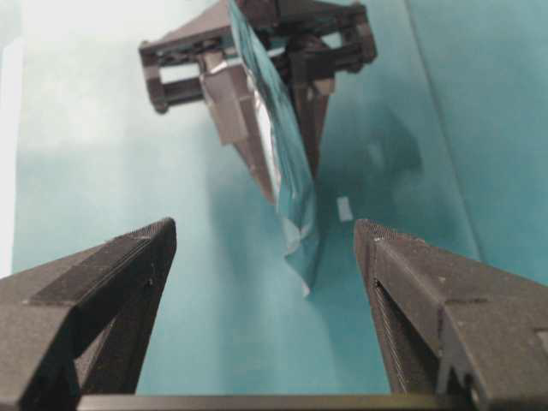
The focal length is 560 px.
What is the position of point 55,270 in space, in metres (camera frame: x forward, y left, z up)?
(0.108, 0.042, -0.011)

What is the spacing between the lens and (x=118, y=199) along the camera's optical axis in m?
0.421

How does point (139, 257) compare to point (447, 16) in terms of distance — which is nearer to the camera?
point (139, 257)

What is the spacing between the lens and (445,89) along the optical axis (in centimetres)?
43.9

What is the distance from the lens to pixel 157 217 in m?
0.414

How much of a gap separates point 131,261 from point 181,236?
0.290 meters

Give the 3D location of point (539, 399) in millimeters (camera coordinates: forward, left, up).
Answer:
(77, -37, -26)

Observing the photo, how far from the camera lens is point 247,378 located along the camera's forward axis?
14.46 inches

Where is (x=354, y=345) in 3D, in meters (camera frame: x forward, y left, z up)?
(0.370, -0.056, -0.088)

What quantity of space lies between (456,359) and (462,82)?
1.299 feet

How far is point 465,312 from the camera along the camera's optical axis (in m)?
0.087

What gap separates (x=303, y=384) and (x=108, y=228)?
0.181 meters

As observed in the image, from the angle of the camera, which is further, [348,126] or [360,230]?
[348,126]

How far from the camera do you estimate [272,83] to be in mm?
227

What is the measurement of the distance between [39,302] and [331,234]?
32.0cm

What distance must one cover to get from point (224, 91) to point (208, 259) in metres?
0.125

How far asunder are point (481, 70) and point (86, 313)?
42.1 cm

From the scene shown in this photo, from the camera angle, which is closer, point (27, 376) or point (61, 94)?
point (27, 376)

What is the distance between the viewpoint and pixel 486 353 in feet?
0.254

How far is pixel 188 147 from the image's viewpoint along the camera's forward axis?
0.434 metres

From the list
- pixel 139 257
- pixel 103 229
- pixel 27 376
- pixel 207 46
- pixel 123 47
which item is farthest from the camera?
pixel 123 47

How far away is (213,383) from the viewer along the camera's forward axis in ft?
1.207

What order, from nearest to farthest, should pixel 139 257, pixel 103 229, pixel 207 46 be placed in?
1. pixel 139 257
2. pixel 207 46
3. pixel 103 229
